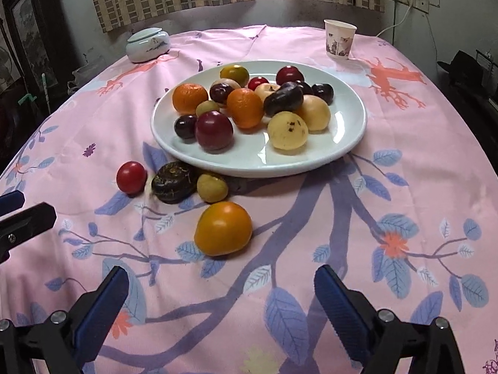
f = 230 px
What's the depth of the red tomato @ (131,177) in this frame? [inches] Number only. 8.3
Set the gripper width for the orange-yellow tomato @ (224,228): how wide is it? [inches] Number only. 1.7
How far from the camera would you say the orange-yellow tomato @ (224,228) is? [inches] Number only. 6.1
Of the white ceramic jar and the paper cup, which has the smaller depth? paper cup
